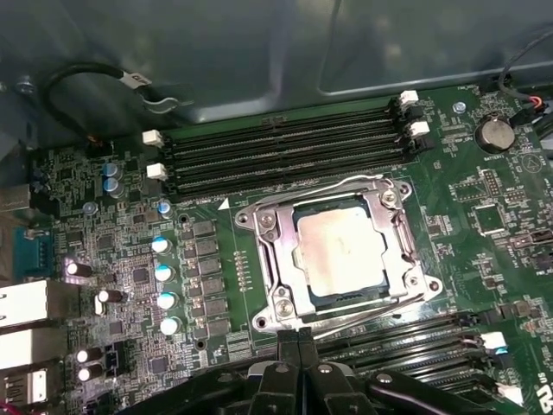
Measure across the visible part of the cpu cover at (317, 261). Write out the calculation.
True size ≈ 8.3 cm
Edge pixels: (262, 275), (413, 239)
Apparent size = √((413 - 262)² + (275 - 239)²) = 155 px
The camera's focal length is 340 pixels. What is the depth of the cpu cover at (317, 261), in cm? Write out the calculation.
Distance = focal length × true size / apparent size = 340 × 8.3 / 155 = 18.2 cm
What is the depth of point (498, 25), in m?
0.177
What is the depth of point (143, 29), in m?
0.139
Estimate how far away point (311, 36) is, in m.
0.159
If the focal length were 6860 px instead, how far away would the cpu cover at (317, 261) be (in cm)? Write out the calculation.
Distance = focal length × true size / apparent size = 6860 × 8.3 / 155 = 367.3 cm
